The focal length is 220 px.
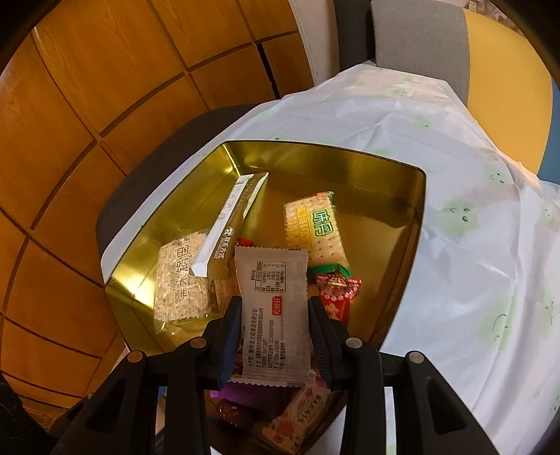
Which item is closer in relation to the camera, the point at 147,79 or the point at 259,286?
the point at 259,286

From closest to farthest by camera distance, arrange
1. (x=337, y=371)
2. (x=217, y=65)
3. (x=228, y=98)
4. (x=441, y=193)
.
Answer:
1. (x=337, y=371)
2. (x=441, y=193)
3. (x=217, y=65)
4. (x=228, y=98)

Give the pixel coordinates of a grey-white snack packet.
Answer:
(273, 308)

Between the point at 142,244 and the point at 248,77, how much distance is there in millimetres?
892

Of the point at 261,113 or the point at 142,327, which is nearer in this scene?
the point at 142,327

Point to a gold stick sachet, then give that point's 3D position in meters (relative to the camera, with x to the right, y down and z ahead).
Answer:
[231,224], at (-0.045, -0.021, 0.221)

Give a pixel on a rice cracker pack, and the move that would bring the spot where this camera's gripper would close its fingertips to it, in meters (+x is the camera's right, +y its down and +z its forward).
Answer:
[182, 280], offset (-0.098, 0.002, 0.080)

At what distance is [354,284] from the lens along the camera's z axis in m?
0.156

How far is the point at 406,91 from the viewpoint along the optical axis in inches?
13.88

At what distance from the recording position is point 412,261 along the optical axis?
12.3cm

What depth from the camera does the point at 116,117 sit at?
17.56 inches

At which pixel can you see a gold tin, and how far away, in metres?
(315, 154), 0.230 metres

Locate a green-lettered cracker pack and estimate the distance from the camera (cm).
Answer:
(315, 228), 19.1 cm

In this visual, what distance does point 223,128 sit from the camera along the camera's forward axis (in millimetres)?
452

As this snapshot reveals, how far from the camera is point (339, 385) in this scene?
0.208ft

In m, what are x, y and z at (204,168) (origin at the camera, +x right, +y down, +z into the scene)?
(-0.101, -0.109, 0.284)

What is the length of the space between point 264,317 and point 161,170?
0.468 meters

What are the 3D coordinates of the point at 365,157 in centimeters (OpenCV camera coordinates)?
(9.1, -8.7, 19.1)

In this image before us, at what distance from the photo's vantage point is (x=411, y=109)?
29.2cm

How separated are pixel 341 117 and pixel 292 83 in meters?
0.905

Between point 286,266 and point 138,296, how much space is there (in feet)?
0.769

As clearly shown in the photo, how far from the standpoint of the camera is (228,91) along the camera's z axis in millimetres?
709
